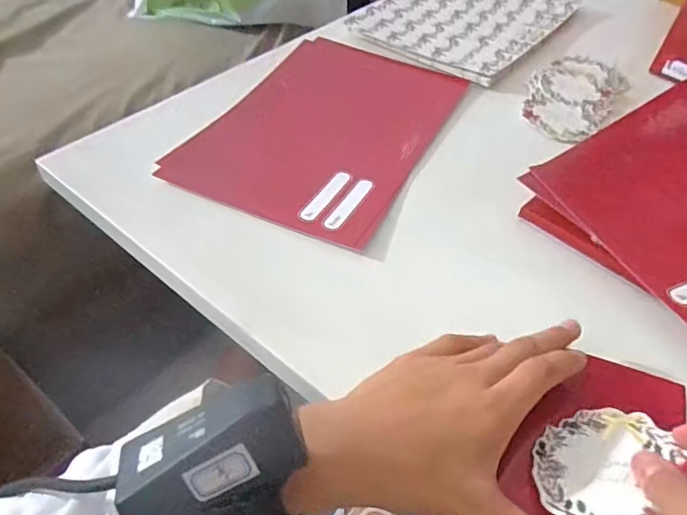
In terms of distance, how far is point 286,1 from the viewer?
76.7 cm

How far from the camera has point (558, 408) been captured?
11.50 inches

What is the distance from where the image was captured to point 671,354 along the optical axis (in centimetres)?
31.1

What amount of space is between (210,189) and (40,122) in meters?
0.37

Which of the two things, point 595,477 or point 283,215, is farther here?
point 283,215

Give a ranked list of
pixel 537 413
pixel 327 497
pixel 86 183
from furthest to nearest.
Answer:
pixel 86 183
pixel 537 413
pixel 327 497

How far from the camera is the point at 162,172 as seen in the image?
0.39 metres

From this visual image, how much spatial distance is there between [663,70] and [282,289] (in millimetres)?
482

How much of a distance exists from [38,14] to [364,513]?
2.830 ft

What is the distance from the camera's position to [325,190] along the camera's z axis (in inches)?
15.53

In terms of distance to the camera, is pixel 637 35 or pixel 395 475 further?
pixel 637 35

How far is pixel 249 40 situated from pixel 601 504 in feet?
2.44

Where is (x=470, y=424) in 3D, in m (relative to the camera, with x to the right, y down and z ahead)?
(0.057, 0.075, 0.234)

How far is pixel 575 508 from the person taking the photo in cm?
23.4

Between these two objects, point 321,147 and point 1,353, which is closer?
point 321,147

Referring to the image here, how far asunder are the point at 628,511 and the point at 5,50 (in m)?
0.87

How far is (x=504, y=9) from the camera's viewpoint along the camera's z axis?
623 mm

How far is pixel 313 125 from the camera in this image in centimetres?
45.3

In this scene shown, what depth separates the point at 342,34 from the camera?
552 millimetres

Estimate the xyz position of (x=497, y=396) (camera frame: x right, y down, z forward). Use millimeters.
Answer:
(71, 65, 242)

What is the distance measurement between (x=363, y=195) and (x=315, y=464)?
22.9cm

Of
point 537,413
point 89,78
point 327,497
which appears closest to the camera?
point 327,497

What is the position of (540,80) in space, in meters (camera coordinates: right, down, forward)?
(0.195, -0.176, 0.519)
